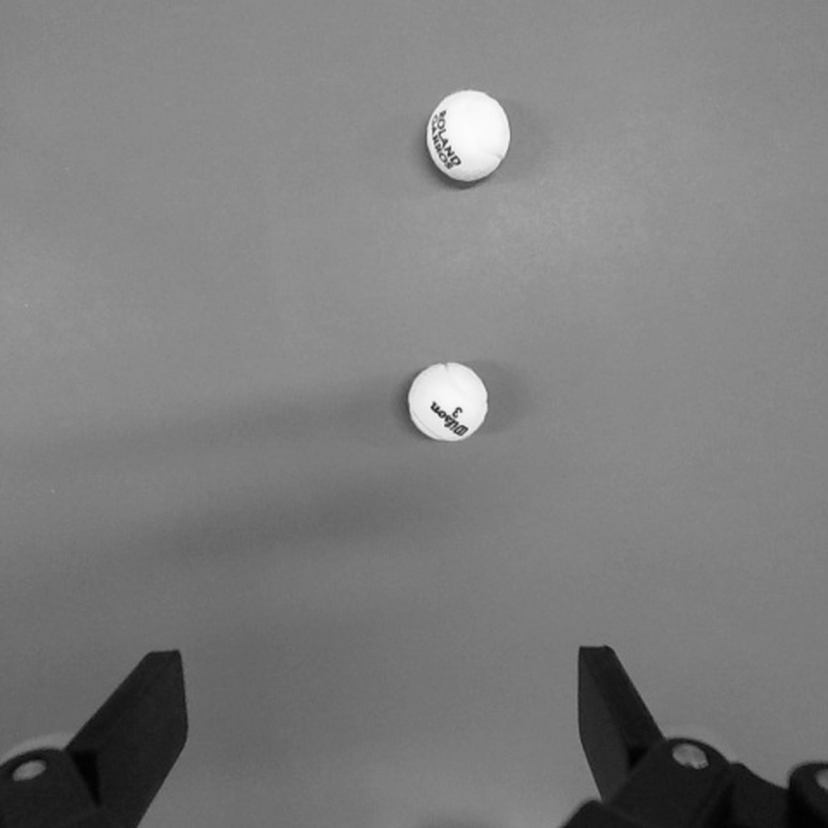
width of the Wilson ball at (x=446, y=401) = 7 centimeters
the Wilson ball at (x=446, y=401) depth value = 56 centimeters
